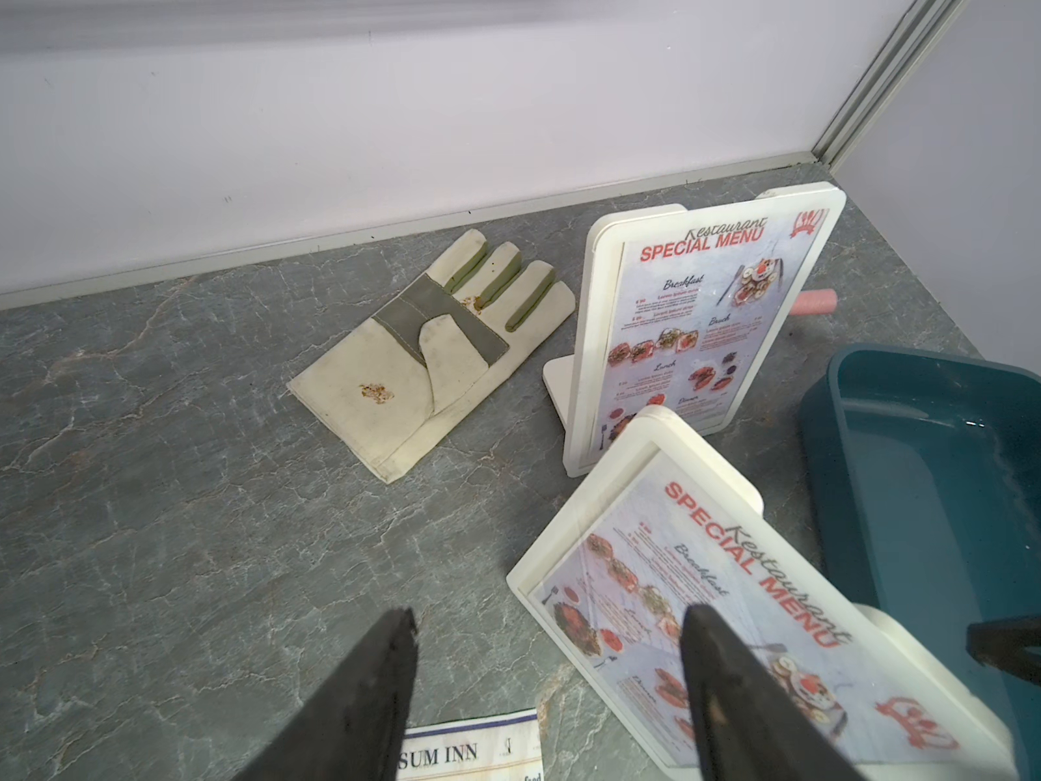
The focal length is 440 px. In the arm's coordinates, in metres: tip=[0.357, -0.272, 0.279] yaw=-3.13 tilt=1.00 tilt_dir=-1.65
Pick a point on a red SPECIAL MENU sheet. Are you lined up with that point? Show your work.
Red SPECIAL MENU sheet: at (666, 554)
Going straight down, the gripper lands at: (489, 650)
Offset right in the picture ≈ 0.069 m
Offset up in the picture ≈ 0.033 m
Picture right, in the arm's axes = (cos(yaw), sin(yaw)) = (cos(-3.13), sin(-3.13)) = (-1.000, -0.012)
Picture up, in the arm's axes = (-sin(yaw), cos(yaw)) = (0.012, -1.000)
Move = offset right × picture right + offset up × picture up = 0.069 × (-1.000, -0.012) + 0.033 × (0.012, -1.000) = (-0.069, -0.034) m
Goal = tip + move = (0.357, -0.272) + (-0.069, -0.034) = (0.288, -0.306) m
Length of the move = √((-0.069)² + (-0.034)²) = 0.077 m
Lined up (within 0.02 m)? 0.077 ≥ 0.02, so no
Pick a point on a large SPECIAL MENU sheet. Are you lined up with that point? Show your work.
Large SPECIAL MENU sheet: at (705, 283)
Going straight down, the gripper lands at: (489, 650)
Offset right in the picture ≈ 0.118 m
Offset up in the picture ≈ 0.187 m
Picture right, in the arm's axes = (cos(yaw), sin(yaw)) = (cos(-3.13), sin(-3.13)) = (-1.000, -0.012)
Picture up, in the arm's axes = (-sin(yaw), cos(yaw)) = (0.012, -1.000)
Move = offset right × picture right + offset up × picture up = 0.118 × (-1.000, -0.012) + 0.187 × (0.012, -1.000) = (-0.116, -0.188) m
Goal = tip + move = (0.357, -0.272) + (-0.116, -0.188) = (0.241, -0.460) m
Length of the move = √((-0.116)² + (-0.188)²) = 0.221 m
Lined up (within 0.02 m)? 0.221 ≥ 0.02, so no
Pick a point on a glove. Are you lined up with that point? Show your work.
Glove: at (397, 383)
Going straight down, the gripper lands at: (489, 650)
Offset right in the picture ≈ -0.094 m
Offset up in the picture ≈ 0.198 m
Picture right, in the arm's axes = (cos(yaw), sin(yaw)) = (cos(-3.13), sin(-3.13)) = (-1.000, -0.012)
Picture up, in the arm's axes = (-sin(yaw), cos(yaw)) = (0.012, -1.000)
Move = offset right × picture right + offset up × picture up = -0.094 × (-1.000, -0.012) + 0.198 × (0.012, -1.000) = (0.096, -0.197) m
Goal = tip + move = (0.357, -0.272) + (0.096, -0.197) = (0.453, -0.469) m
Length of the move = √(0.096² + (-0.197)²) = 0.219 m
Lined up (within 0.02 m)? 0.219 ≥ 0.02, so no
